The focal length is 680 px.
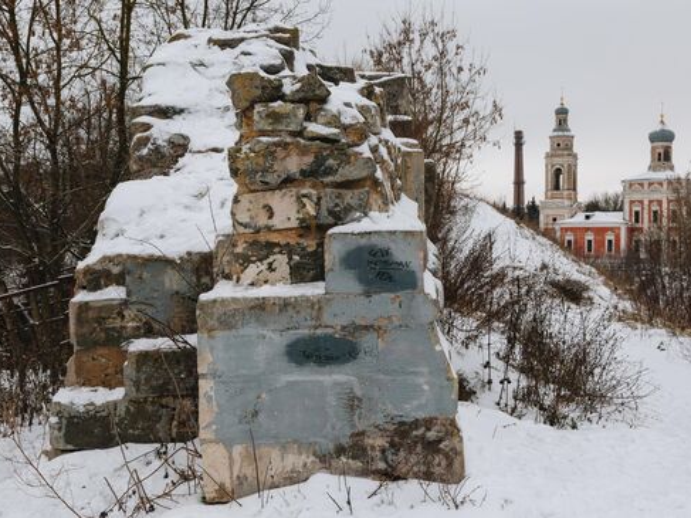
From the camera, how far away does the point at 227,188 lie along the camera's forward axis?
5.26 m

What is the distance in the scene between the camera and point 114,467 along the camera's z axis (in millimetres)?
4413

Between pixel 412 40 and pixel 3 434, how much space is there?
9118 millimetres

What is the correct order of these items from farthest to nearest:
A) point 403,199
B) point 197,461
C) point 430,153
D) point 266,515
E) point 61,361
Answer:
point 430,153
point 61,361
point 403,199
point 197,461
point 266,515

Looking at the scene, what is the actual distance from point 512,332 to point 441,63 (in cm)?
584

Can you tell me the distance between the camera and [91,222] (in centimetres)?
869

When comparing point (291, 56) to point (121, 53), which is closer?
point (291, 56)

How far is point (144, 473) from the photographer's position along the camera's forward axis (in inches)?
170

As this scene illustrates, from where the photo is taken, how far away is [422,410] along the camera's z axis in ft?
12.1

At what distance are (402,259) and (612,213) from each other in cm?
6222

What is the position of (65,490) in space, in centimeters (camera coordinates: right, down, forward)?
(-168, 140, 419)

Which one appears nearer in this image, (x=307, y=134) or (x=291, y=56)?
(x=307, y=134)

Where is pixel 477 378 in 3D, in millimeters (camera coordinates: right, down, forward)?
(1469, 1326, 7453)

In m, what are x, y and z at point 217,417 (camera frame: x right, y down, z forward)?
(-0.69, 0.87, 3.73)

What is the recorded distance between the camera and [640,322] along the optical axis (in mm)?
14428

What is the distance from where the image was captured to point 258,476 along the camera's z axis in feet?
12.3

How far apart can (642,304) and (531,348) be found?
1080 cm

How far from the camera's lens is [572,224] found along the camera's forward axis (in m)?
59.4

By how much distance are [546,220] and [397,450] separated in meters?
62.8

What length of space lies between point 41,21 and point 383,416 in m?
7.63

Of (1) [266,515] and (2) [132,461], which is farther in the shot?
(2) [132,461]

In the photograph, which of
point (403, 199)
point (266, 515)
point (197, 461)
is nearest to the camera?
point (266, 515)

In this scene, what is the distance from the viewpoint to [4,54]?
8732 mm
